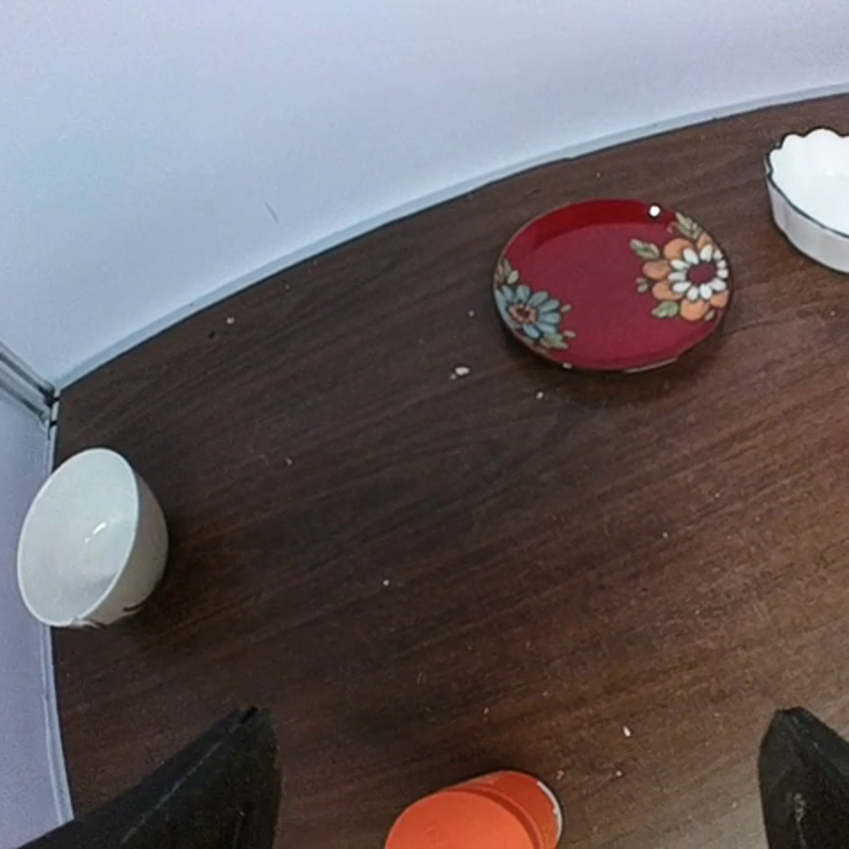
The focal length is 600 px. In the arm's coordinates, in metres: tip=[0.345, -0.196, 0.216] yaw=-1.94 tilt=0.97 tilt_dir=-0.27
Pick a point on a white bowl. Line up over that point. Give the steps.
White bowl: at (96, 535)
Going straight down, the gripper lands at: (578, 759)
Offset right in the image ≈ -0.318 m
Offset up in the image ≈ 0.114 m
Image right, in the arm's axes = (cos(yaw), sin(yaw)) = (cos(-1.94), sin(-1.94)) = (-0.361, -0.933)
Image up, in the arm's axes = (-sin(yaw), cos(yaw)) = (0.933, -0.361)
Move = offset right · image right + offset up · image up = -0.318 · (-0.361, -0.933) + 0.114 · (0.933, -0.361) = (0.221, 0.256) m
New position = tip + move = (0.345, -0.196) + (0.221, 0.256) = (0.566, 0.060) m
Distance to move = √(0.221² + 0.256²) = 0.338 m
Lined up to begin with (within 0.02 m)? 0.338 ≥ 0.02, so no
